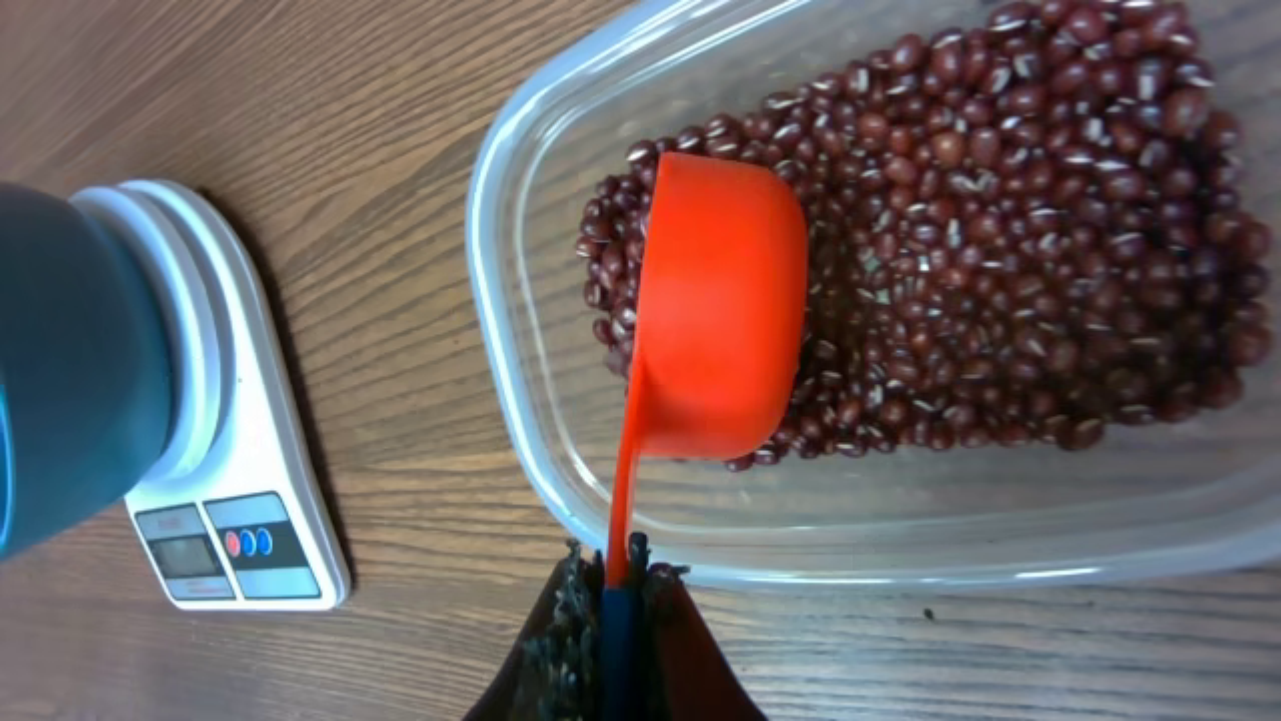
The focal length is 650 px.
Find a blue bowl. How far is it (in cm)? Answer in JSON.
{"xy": [87, 383], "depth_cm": 24.1}
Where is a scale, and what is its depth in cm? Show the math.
Location: (229, 513)
Opposite edges: (130, 182), (259, 610)
Apparent size = √((259 - 130)² + (610 - 182)²) = 447 px
Real size ≈ 21.5 cm
Distance = focal length × real size / apparent size = 650 × 21.5 / 447 = 31.3 cm
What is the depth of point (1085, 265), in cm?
13.3
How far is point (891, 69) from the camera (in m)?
0.141
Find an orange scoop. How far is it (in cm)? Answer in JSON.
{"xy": [723, 273], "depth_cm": 11.6}
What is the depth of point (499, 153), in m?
0.143
